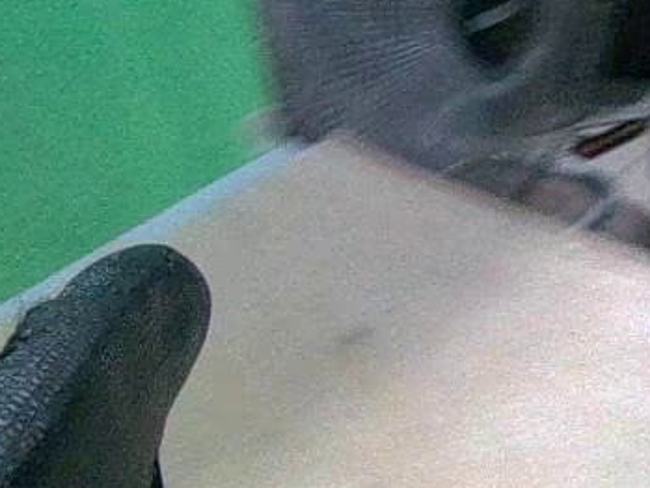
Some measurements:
The estimated depth of the spot at (x=298, y=53) from the camera is 540 mm.
The spot at (x=280, y=138) appears at a camera distance of 485 mm.
Of the spot at (x=349, y=289) and the spot at (x=272, y=177), the camera is closer to the spot at (x=349, y=289).
Along the camera's viewing axis, the spot at (x=248, y=54) is 451 mm out.
When the spot at (x=352, y=88) and the spot at (x=30, y=263) are compared by distance to the camera, the closer is the spot at (x=30, y=263).
The straight-line distance between the spot at (x=272, y=177) and the spot at (x=298, y=53) is 129 mm.
